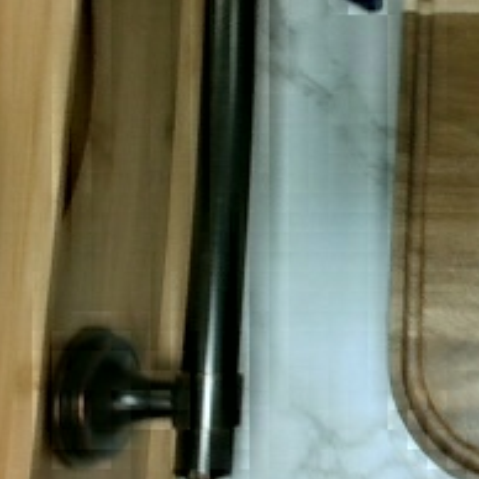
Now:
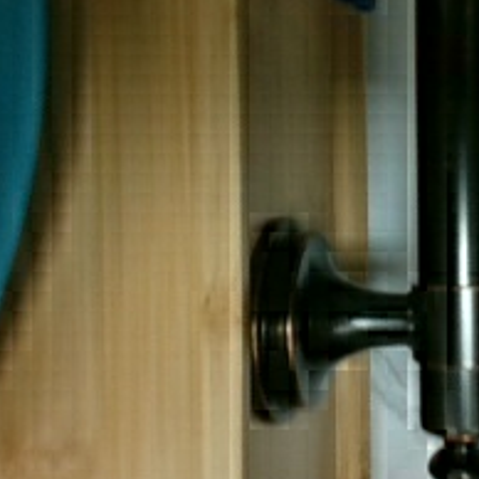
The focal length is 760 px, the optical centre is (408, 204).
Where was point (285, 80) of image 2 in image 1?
[111, 237]
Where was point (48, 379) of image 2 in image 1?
out of view
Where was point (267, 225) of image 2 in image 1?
[80, 332]
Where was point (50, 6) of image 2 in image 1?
out of view
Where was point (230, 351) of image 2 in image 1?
[29, 405]
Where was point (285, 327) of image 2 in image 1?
[77, 400]
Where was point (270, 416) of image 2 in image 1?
[68, 461]
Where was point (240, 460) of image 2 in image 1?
[28, 475]
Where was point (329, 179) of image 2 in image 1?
[153, 305]
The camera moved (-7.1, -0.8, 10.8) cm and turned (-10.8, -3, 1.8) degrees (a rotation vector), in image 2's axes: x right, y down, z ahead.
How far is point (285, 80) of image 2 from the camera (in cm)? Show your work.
In image 1: (111, 237)
Lens distortion: small
With the camera's turn undone = (111, 237) rotated by (10.8, 3, -1.8) degrees = (153, 102)
Parallax in x = 153 − 285 = -132 px
Pixels from centre = 153 − 408 = -255 px
Depth = (focal length × move right − pixels from centre × move ahead) ÷ parallax = (760 × (-7.1) − (-255) × 10.8) ÷ (-132) = (-5396 − (-2754)) ÷ (-132) = -2642 ÷ (-132) = 20.0 cm
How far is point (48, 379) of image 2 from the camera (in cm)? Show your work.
In image 1: out of view, so can't triangulate
Depth by eye ≈ 15.5 cm
